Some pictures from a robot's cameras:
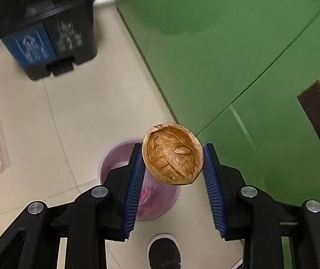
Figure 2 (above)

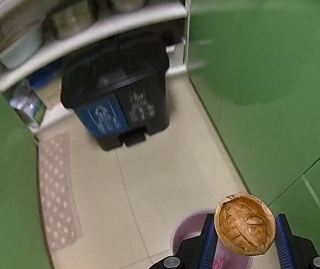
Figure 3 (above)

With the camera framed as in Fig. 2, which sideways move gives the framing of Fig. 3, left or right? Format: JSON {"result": "left"}
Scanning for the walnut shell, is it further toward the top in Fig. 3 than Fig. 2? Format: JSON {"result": "no"}
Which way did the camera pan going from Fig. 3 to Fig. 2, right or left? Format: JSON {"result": "right"}
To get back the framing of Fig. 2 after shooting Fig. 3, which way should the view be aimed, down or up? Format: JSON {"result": "down"}
